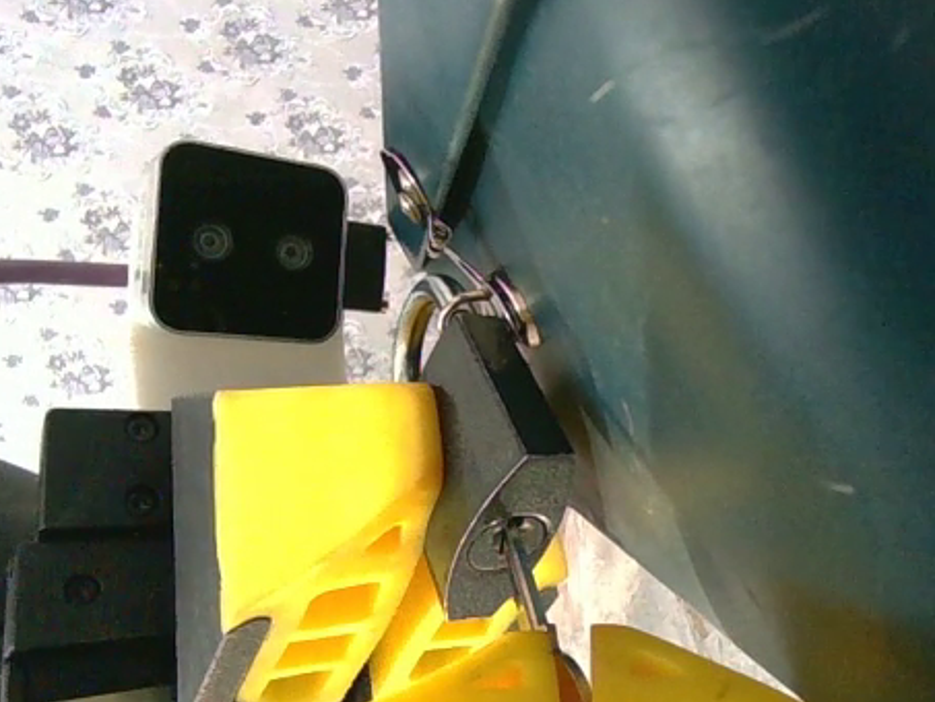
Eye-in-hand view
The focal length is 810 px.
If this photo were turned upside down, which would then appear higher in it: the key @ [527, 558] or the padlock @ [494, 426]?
the key
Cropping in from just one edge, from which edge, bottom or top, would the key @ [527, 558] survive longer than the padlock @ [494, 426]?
top
